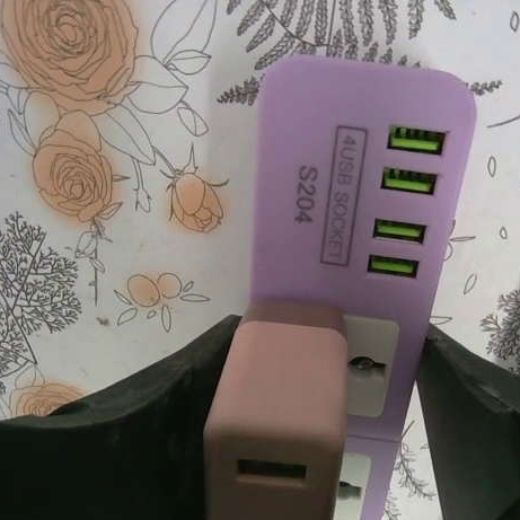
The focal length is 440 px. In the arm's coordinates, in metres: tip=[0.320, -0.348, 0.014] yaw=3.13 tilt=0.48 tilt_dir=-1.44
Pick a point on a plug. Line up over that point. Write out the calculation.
Plug: at (279, 417)
Going straight down, the gripper lands at: (328, 327)
Error right in the image ≈ -0.002 m
Error up in the image ≈ 0.021 m (measured parallel to the ground, though from here the point appears below the landing spot)
Image right, in the arm's axes = (cos(yaw), sin(yaw)) = (cos(3.13), sin(3.13)) = (-1.000, 0.012)
Image up, in the arm's axes = (-sin(yaw), cos(yaw)) = (-0.012, -1.000)
Move = error right × image right + error up × image up = -0.002 × (-1.000, 0.012) + 0.021 × (-0.012, -1.000) = (0.002, -0.021) m
Goal = tip + move = (0.320, -0.348) + (0.002, -0.021) = (0.322, -0.369) m
Length of the move = √(0.002² + (-0.021)²) = 0.021 m
Lined up already (within 0.02 m)? 0.021 ≥ 0.02, so no
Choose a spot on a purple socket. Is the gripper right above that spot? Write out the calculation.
Purple socket: at (352, 147)
Going straight down, the gripper lands at: (328, 327)
Error right in the image ≈ 0.008 m
Error up in the image ≈ 0.062 m
Image right, in the arm's axes = (cos(yaw), sin(yaw)) = (cos(3.13), sin(3.13)) = (-1.000, 0.012)
Image up, in the arm's axes = (-sin(yaw), cos(yaw)) = (-0.012, -1.000)
Move = error right × image right + error up × image up = 0.008 × (-1.000, 0.012) + 0.062 × (-0.012, -1.000) = (-0.009, -0.062) m
Goal = tip + move = (0.320, -0.348) + (-0.009, -0.062) = (0.311, -0.410) m
Length of the move = √((-0.009)² + (-0.062)²) = 0.063 m
Lined up (within 0.02 m)? 0.063 ≥ 0.02, so no
